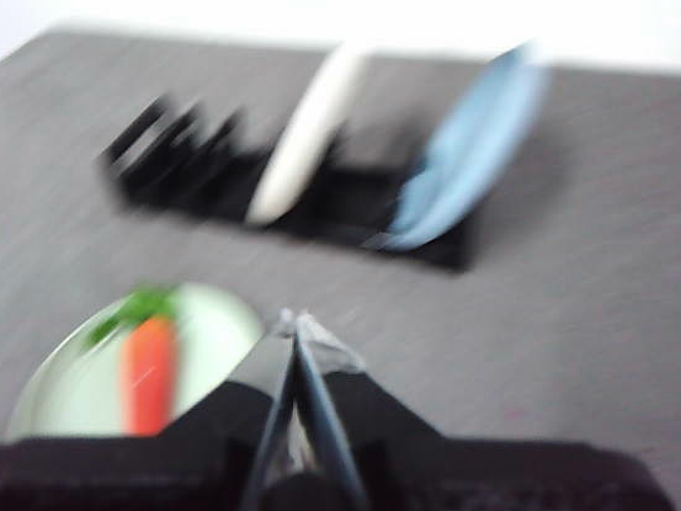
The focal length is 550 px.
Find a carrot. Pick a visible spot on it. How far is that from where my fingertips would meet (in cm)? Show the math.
Where the fingertips would meet: pixel (296, 329), depth ≈ 13.4 cm
Carrot: pixel (148, 362), depth ≈ 45.6 cm
Forward = object depth − fingertip depth = 45.6 − 13.4 = 32.2 cm
Right of the fingertips ≈ -12.1 cm
Down from the fingertips ≈ 8.9 cm
Total distance = √(forward² + right² + down²) = √(32.2² + (-12.1)² + 8.9²) = 35.5 cm
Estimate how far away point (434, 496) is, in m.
0.05
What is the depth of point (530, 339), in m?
0.47
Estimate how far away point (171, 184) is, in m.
0.64
